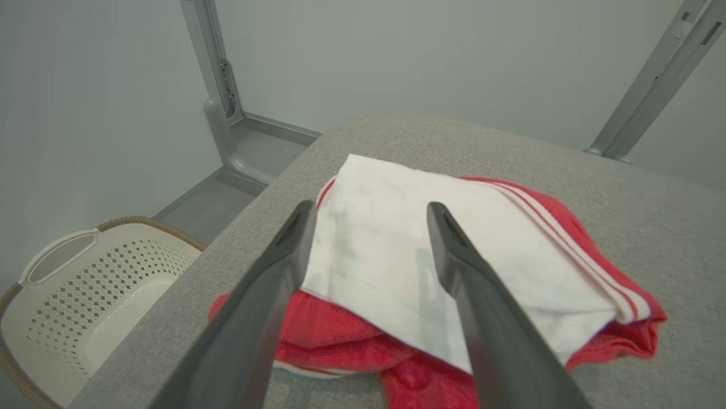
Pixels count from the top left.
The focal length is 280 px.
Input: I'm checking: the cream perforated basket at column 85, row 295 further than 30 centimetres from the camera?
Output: Yes.
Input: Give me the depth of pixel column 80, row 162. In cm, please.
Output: 40.4 centimetres, roughly.
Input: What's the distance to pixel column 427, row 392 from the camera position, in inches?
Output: Depth: 4.3 inches.
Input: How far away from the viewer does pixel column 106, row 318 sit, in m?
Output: The camera is 0.474 metres from pixel column 106, row 318.
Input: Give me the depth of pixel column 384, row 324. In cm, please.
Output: Around 9.9 centimetres.
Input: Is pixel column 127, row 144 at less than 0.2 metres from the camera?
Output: No.
